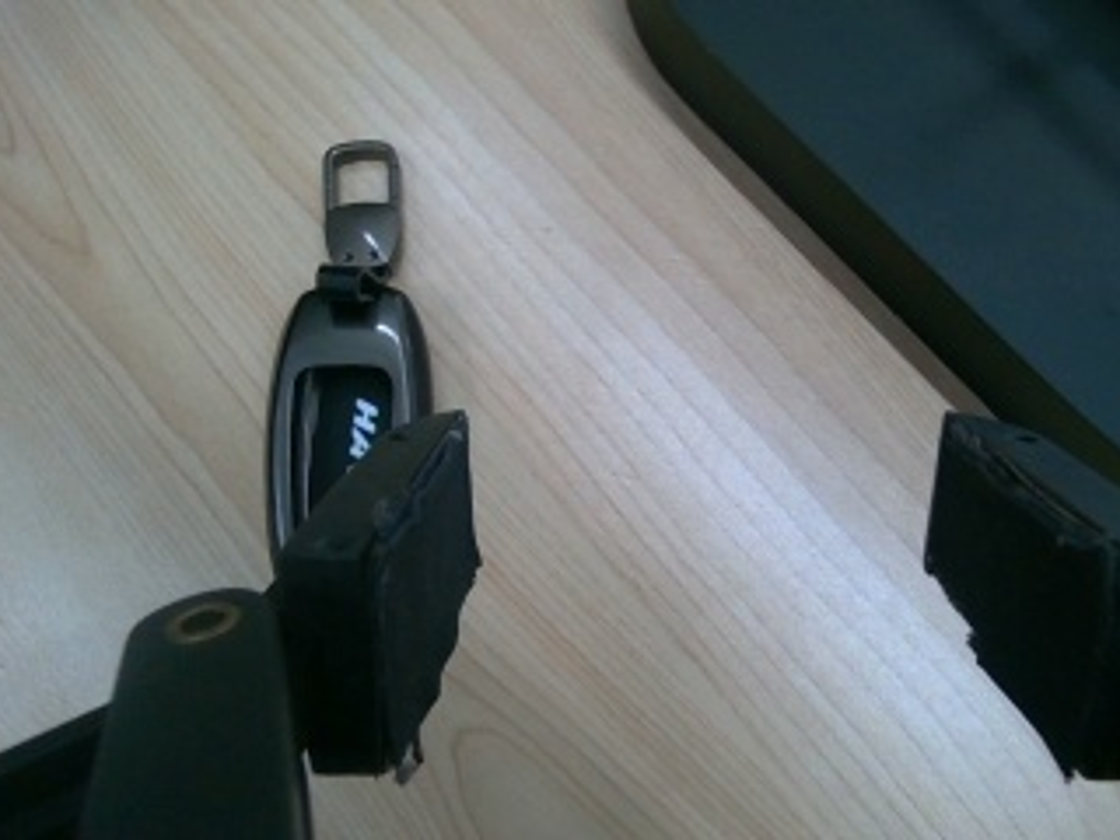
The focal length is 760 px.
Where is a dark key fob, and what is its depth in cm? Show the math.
Location: (351, 386)
Endpoints: (280, 344), (426, 358)
Size in pixels = √((426 - 280)² + (358 - 344)²) = 147 px
True size ≈ 3.7 cm
Depth = focal length × true size / size in pixels = 760 × 3.7 / 147 = 19.1 cm
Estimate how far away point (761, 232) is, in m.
0.23
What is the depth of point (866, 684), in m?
0.20
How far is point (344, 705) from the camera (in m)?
0.07
